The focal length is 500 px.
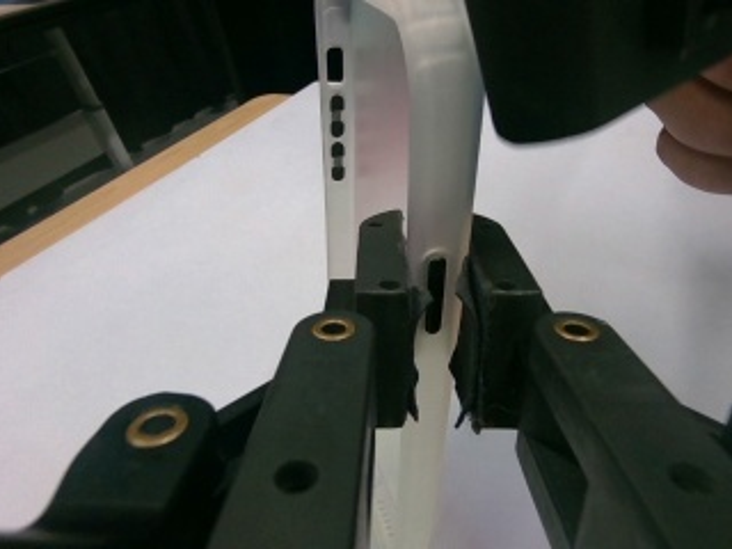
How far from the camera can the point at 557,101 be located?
0.198ft

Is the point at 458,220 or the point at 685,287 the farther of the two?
the point at 685,287

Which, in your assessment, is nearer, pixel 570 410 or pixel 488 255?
pixel 570 410

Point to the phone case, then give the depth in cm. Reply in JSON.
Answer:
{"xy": [435, 172], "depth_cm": 8.5}

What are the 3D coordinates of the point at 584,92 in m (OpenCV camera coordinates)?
(0.027, -0.022, 0.059)

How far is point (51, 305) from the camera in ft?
1.113

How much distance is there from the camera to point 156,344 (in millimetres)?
291

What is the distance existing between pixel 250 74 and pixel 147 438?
59.42 inches

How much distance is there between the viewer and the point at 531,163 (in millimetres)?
381

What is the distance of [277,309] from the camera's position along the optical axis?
29.7 centimetres

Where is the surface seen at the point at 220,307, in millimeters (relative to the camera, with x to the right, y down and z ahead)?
(-88, 20, 307)

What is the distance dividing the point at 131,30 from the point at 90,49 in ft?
0.635

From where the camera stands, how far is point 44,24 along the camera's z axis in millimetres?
1034

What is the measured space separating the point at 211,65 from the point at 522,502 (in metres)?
2.580

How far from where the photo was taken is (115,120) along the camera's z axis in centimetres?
213.3

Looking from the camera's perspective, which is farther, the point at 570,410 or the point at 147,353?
the point at 147,353

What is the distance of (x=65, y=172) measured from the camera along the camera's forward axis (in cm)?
166.0

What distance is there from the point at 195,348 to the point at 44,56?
1705mm
